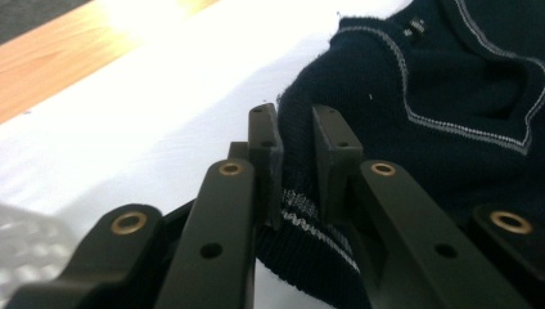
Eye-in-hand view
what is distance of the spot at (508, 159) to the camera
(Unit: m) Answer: 0.198 m.
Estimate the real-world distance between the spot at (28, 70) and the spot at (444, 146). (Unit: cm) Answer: 34.8 cm.
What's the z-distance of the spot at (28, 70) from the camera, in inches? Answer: 9.7 in.
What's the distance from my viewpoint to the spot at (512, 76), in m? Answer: 0.229 m.
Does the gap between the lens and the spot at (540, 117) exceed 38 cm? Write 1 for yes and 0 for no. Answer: 0
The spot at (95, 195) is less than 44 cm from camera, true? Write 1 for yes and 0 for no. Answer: 1
